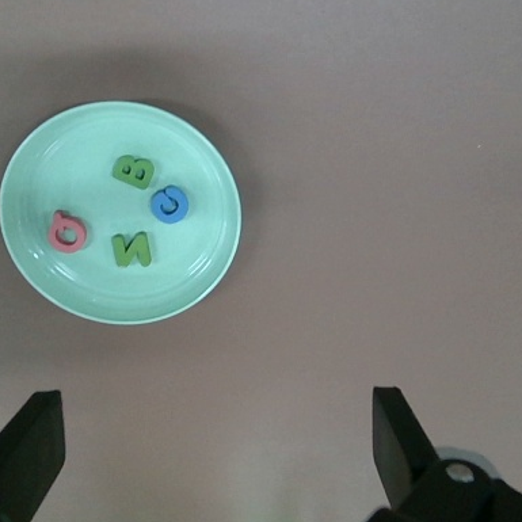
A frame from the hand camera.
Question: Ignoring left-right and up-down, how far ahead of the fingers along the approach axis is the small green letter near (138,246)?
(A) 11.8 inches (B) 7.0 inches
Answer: A

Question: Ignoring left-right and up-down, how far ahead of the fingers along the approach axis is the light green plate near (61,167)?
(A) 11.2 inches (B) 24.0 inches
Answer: A

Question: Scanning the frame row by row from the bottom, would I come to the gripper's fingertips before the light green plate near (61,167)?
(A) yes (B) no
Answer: A

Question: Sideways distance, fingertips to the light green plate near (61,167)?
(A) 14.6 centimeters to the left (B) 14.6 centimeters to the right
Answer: A

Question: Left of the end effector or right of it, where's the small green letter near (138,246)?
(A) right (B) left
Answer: B

